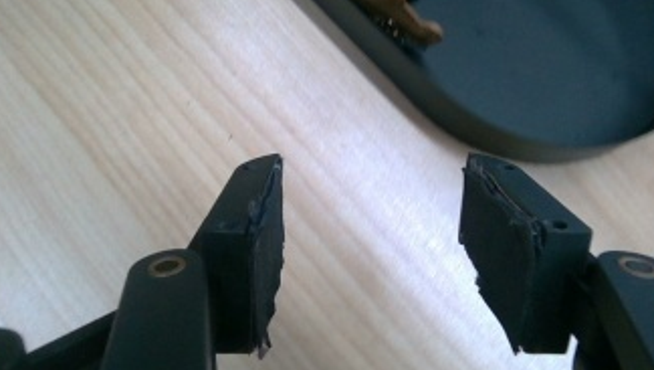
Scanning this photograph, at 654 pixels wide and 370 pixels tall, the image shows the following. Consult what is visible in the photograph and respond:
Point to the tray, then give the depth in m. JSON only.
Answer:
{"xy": [556, 33], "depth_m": 0.206}

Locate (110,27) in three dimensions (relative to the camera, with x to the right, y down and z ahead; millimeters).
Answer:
(-106, -77, 212)

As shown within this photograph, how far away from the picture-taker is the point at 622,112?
0.646 ft

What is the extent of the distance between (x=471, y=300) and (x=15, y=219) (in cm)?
19.9

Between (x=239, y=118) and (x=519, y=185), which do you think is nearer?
(x=519, y=185)

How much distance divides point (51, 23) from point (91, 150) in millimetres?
71

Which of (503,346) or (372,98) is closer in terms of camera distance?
(503,346)

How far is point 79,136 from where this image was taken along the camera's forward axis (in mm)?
201

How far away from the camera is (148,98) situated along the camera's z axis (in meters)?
0.204

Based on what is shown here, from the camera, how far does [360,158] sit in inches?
7.74

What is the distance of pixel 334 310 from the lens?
184 mm

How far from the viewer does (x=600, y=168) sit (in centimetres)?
19.4

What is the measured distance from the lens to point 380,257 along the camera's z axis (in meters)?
0.188

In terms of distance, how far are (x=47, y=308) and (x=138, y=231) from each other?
0.047 m

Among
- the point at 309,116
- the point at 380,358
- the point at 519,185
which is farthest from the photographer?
the point at 309,116

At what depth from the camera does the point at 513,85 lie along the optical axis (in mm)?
201

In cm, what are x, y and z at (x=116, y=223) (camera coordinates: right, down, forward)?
(-9.1, 1.6, 19.3)

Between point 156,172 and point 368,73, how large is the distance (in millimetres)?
107
